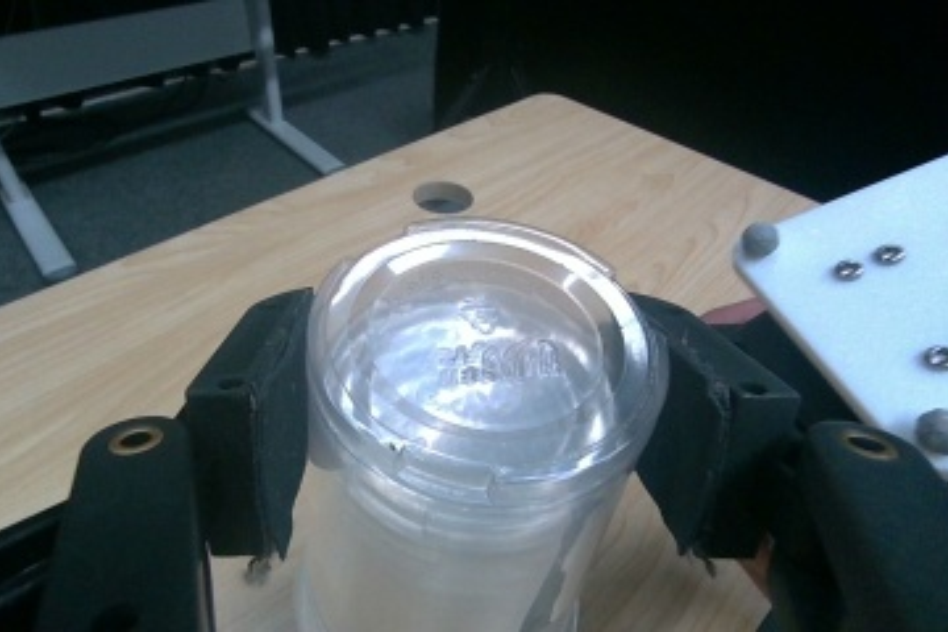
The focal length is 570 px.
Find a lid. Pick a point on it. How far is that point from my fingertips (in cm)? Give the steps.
Where the fingertips would meet: at (459, 354), depth ≈ 11.4 cm
Lid: at (485, 359), depth ≈ 9.0 cm
Ahead = object depth - fingertip depth = 9.0 - 11.4 = -2.4 cm
Right of the fingertips ≈ 0.2 cm
Down from the fingertips ≈ -0.1 cm
Total distance = √(ahead² + right² + down²) = √((-2.4)² + 0.2² + (-0.1)²) = 2.4 cm
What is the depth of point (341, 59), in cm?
228.0
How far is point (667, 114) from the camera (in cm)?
113.7
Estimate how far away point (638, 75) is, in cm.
115.3
